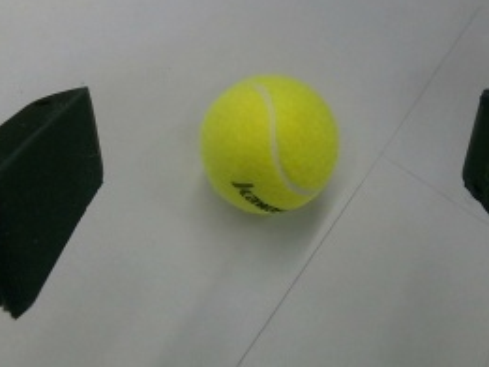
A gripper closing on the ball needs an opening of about 0.062m.
